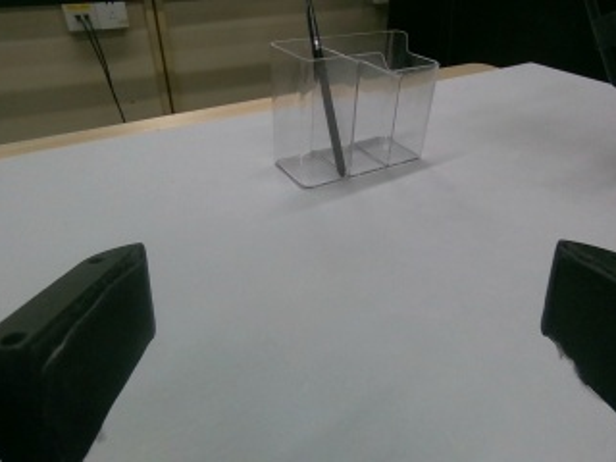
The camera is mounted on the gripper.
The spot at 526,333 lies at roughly 22.0 centimeters from the camera.
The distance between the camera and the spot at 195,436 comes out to 17.3 centimeters.
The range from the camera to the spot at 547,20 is 113.5 centimeters.
